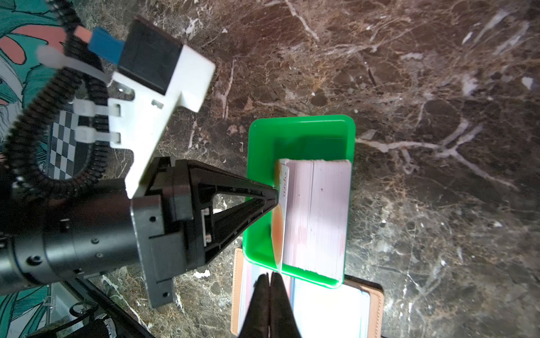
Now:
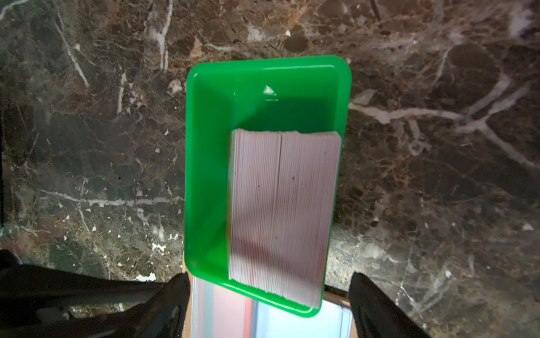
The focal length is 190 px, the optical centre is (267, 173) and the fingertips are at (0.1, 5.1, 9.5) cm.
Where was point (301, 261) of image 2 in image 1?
[328, 246]
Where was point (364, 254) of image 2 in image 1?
[376, 249]
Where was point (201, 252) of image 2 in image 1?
[253, 245]
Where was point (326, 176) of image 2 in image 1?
[343, 188]
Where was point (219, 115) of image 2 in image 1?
[269, 149]
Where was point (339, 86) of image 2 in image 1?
[348, 132]
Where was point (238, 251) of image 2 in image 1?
[285, 240]
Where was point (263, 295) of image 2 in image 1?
[301, 273]
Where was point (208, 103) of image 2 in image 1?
[262, 142]
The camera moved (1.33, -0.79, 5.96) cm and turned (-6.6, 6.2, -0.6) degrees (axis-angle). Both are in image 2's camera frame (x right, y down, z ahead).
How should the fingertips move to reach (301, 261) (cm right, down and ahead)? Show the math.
In image 1: (328, 246)
Lens distortion: small
Corrected for the turn = (328, 246) rotated by (6.6, -6.2, 0.6) degrees = (304, 221)
Disparity in y = 221 - 261 = -40 px
Pixels from centre = 221 - 173 = 48 px
Depth = (focal length * move down - pixels from centre * move ahead) / disparity = (190 * (-0.79) - 48 * 5.96) / (-40) = (-150.1 - 286.08) / (-40) = -436.18 / (-40) = 10.9 cm
Right of the camera ~ 1.9 cm
Down from the camera ~ 4.7 cm
From the fingertips = (right, down, depth) - fingertips = (1.9, 4.7, 10.9) - (0.1, 5.1, 9.5) = (1.8, -0.4, 1.4) cm
Between the fingers? maybe
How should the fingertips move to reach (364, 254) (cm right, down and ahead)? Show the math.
In image 1: (376, 249)
Lens distortion: small
Corrected for the turn = (376, 249) rotated by (6.6, -6.2, 0.6) degrees = (346, 222)
Disparity in y = 222 - 254 = -32 px
Pixels from centre = 222 - 173 = 49 px
Depth = (focal length * move down - pixels from centre * move ahead) / disparity = (190 * (-0.79) - 49 * 5.96) / (-32) = (-150.1 - 292.04) / (-32) = -442.14 / (-32) = 13.8 cm
Right of the camera ~ 7.1 cm
Down from the camera ~ 5.4 cm
From the fingertips = (right, down, depth) - fingertips = (7.1, 5.4, 13.8) - (0.1, 5.1, 9.5) = (7.0, 0.3, 4.3) cm
Between the fingers? no
